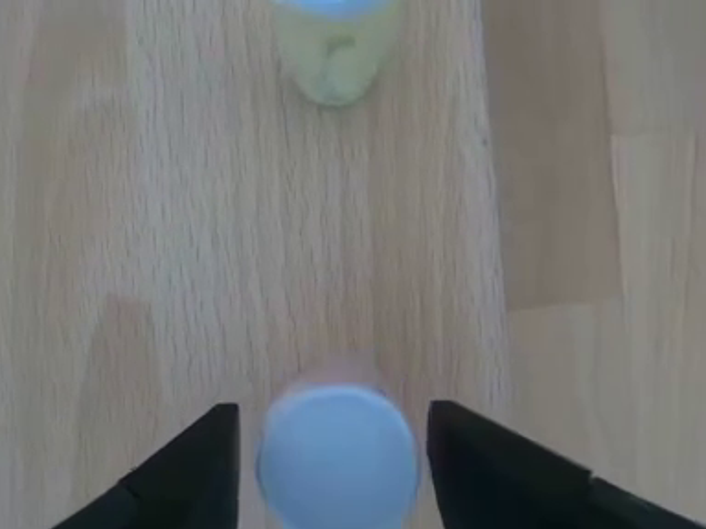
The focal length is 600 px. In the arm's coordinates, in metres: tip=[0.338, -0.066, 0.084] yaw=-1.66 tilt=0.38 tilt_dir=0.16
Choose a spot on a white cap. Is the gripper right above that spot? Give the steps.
White cap: at (339, 460)
Where the gripper would land: (340, 426)
Error right in the picture ~ 0.000 m
Error up in the picture ~ -0.003 m
Picture right, in the arm's axes = (cos(yaw), sin(yaw)) = (cos(-1.66), sin(-1.66)) = (-0.089, -0.996)
Picture up, in the arm's axes = (-sin(yaw), cos(yaw)) = (0.996, -0.089)
Move = error right * picture right + error up * picture up = 0.000 * (-0.089, -0.996) + (-0.003) * (0.996, -0.089) = (-0.003, 0.000) m
Target = tip + move = (0.338, -0.066) + (-0.003, 0.000) = (0.335, -0.066) m
Length of the move = sqrt((-0.003)**2 + 0.000**2) = 0.003 m
Lined up (within 0.02 m)? 0.003 < 0.02, so yes
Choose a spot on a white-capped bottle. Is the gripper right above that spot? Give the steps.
White-capped bottle: at (333, 33)
Where the gripper would land: (340, 426)
Error right in the picture ~ -0.001 m
Error up in the picture ~ 0.071 m
Picture right, in the arm's axes = (cos(yaw), sin(yaw)) = (cos(-1.66), sin(-1.66)) = (-0.089, -0.996)
Picture up, in the arm's axes = (-sin(yaw), cos(yaw)) = (0.996, -0.089)
Move = error right * picture right + error up * picture up = -0.001 * (-0.089, -0.996) + 0.071 * (0.996, -0.089) = (0.071, -0.005) m
Target = tip + move = (0.338, -0.066) + (0.071, -0.005) = (0.409, -0.071) m
Length of the move = sqrt(0.071**2 + (-0.005)**2) = 0.071 m
Lined up (within 0.02 m)? 0.071 >= 0.02, so no
